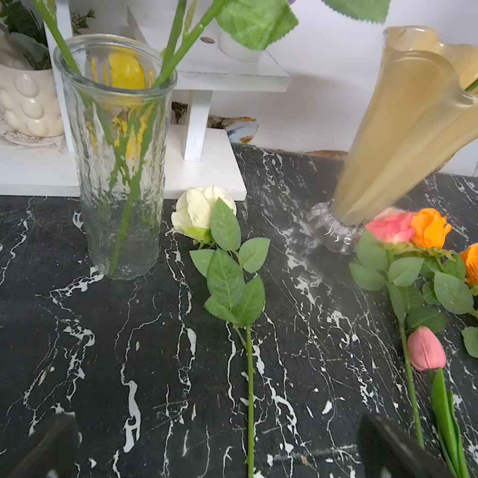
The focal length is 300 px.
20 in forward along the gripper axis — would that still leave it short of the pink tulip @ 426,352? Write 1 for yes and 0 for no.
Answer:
0
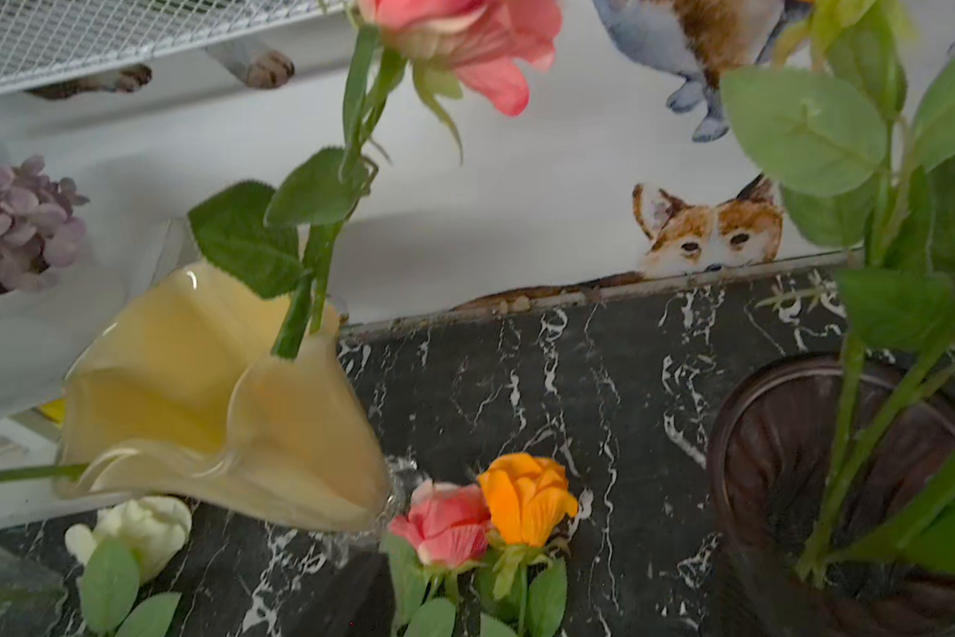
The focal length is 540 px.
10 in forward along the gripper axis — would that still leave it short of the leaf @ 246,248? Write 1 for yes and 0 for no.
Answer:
0
